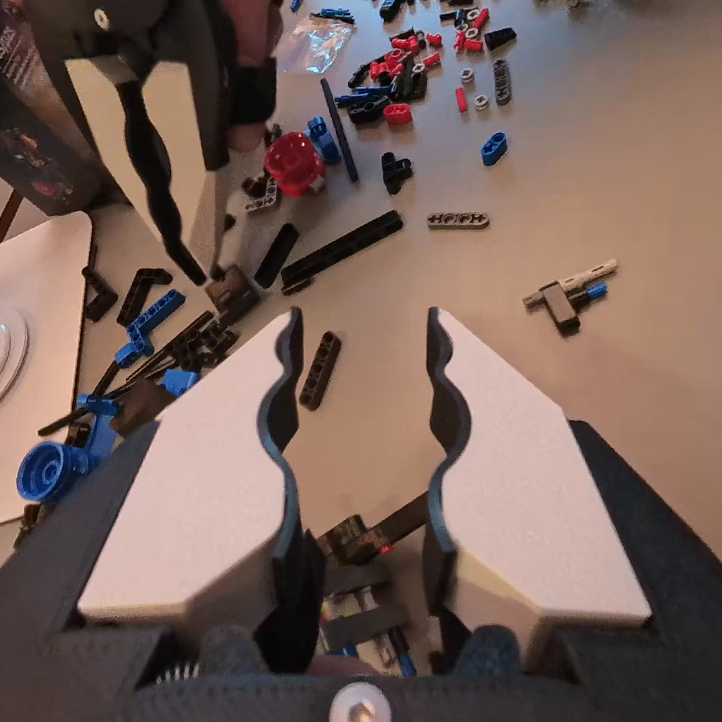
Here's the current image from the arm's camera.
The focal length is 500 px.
Pixel (373, 570) lies at roughly 0.19 m from the camera.
The z-distance from the camera to pixel (578, 76) is 0.26 m.
The distance from the camera to pixel (285, 169) exceeds that to pixel (391, 409) by 0.07 m.
From the lens, pixel (338, 646) is about 0.15 m away.
Along the camera's viewing axis, pixel (594, 298) is 0.21 m out.
From the viewpoint of this photo, pixel (224, 355) is 0.27 m away.
